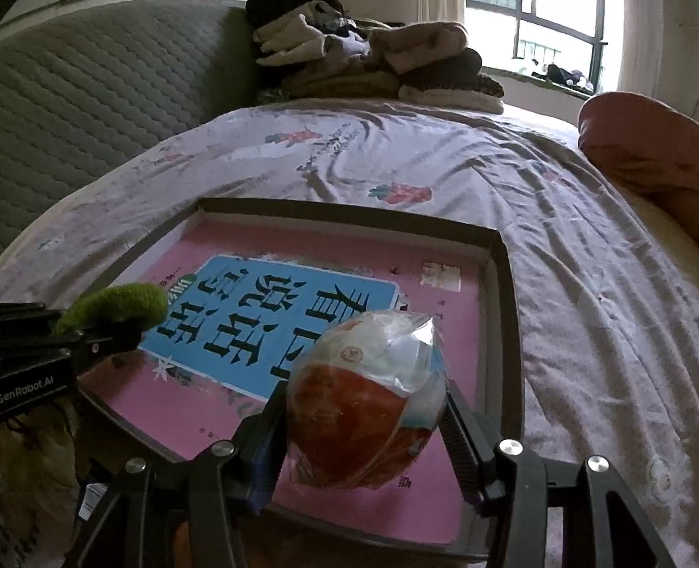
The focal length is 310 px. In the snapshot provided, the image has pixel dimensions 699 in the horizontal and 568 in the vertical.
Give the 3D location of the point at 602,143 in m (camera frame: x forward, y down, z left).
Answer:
(0.472, -0.333, -0.555)

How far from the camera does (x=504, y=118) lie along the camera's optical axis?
0.831 meters

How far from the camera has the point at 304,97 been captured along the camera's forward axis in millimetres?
1073

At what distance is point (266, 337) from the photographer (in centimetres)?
18.4

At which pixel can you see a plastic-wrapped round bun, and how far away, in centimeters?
(371, 393), 8.3 centimeters

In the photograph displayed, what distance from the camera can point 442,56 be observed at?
2.717 feet

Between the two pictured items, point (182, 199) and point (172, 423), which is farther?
point (182, 199)

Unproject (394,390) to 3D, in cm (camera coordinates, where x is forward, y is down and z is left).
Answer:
(8.4, 3.0, -1.2)

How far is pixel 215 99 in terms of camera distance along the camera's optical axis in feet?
3.039

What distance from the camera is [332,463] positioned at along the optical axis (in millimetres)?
82

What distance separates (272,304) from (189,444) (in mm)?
108

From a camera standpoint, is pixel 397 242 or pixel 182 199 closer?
pixel 397 242

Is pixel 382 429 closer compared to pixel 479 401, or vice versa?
pixel 382 429

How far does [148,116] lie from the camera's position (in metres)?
0.694

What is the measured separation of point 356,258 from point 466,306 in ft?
0.304

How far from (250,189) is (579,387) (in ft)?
1.281

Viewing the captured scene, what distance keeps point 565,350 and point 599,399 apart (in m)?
0.043

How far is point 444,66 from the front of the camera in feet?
2.806
